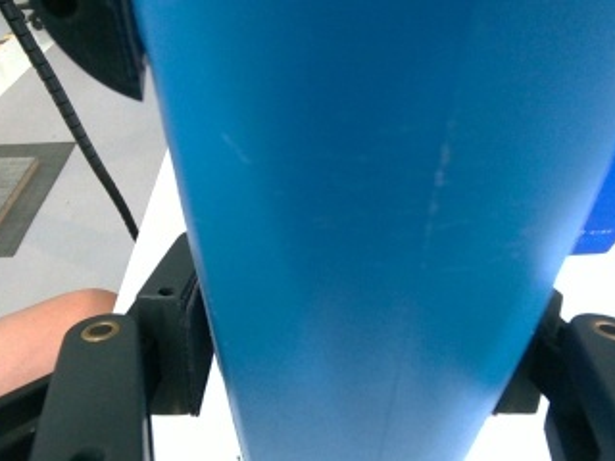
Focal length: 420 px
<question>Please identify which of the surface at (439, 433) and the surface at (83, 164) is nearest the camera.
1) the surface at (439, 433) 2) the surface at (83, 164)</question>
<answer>1) the surface at (439, 433)</answer>
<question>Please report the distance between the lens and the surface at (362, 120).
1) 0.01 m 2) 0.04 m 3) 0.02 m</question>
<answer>2) 0.04 m</answer>
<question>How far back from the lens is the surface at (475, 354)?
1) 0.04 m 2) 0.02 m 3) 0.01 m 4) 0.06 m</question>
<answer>4) 0.06 m</answer>
